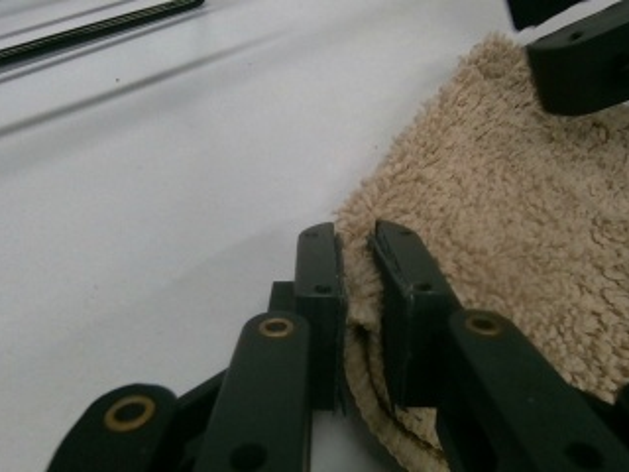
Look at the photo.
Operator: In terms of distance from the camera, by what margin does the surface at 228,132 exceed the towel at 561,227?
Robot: 0.025 m
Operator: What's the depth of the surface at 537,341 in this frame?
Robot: 0.092 m
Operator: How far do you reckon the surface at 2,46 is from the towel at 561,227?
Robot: 0.176 m
